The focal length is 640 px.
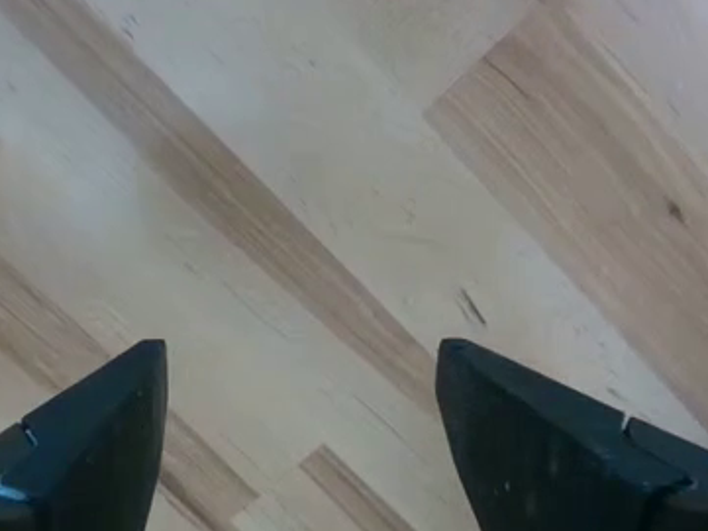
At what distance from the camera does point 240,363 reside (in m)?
0.187

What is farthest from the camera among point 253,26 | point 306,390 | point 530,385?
point 306,390

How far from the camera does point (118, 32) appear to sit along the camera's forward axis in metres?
0.160

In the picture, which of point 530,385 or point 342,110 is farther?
point 342,110

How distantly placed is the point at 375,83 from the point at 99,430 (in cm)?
12.7

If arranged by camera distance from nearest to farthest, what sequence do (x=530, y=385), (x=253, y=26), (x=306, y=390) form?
(x=530, y=385)
(x=253, y=26)
(x=306, y=390)

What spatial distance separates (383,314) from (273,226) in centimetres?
4.1

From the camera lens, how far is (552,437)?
0.252ft

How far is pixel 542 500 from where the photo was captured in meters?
0.079

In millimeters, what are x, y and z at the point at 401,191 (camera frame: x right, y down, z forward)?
(12, -20, 179)

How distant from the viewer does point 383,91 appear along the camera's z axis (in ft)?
0.564

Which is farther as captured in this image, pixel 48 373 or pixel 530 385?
pixel 48 373

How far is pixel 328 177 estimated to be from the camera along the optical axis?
0.176m

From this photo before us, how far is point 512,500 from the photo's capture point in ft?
0.283

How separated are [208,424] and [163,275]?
0.049 meters

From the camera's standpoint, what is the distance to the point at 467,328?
0.628ft

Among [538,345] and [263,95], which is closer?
[263,95]

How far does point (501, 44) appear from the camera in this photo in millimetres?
172

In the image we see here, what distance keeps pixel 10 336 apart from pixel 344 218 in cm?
10.7

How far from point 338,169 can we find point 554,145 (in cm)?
5.8

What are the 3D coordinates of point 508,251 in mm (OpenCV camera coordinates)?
(42, -4, 187)

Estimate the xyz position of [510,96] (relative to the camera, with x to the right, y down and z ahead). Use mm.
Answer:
(40, -44, 176)
